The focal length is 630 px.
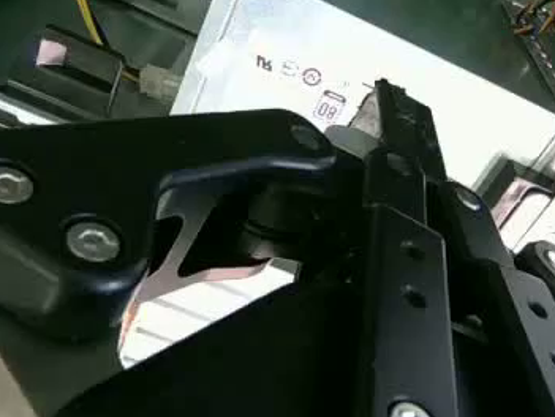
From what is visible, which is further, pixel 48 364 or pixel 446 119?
pixel 446 119

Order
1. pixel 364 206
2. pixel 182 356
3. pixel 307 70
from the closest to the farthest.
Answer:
pixel 182 356 → pixel 364 206 → pixel 307 70

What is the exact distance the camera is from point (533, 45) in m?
0.268

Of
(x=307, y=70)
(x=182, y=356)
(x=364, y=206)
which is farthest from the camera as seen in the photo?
(x=307, y=70)

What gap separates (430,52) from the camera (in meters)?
0.205

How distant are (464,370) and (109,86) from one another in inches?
7.20

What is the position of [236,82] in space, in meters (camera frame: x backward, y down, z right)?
(-0.221, -0.044, -0.014)

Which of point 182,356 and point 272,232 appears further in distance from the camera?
point 272,232

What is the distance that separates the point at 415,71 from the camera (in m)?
0.209

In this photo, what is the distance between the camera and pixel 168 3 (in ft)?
1.188

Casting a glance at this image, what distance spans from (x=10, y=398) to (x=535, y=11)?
26.9 centimetres

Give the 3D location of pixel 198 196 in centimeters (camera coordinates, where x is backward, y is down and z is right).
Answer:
(-9.7, -0.2, -1.2)

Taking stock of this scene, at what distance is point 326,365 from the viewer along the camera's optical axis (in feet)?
0.256

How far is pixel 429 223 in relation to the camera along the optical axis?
11.5 cm

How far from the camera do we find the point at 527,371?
0.078 metres

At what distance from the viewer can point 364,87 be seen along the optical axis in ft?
0.706

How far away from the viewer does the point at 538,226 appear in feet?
0.735

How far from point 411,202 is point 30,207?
61mm

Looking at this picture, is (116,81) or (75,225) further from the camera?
(116,81)

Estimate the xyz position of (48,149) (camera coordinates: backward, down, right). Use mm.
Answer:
(-86, -8, -30)

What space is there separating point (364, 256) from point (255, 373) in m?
0.025

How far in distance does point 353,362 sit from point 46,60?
195 mm

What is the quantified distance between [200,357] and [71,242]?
0.020 metres
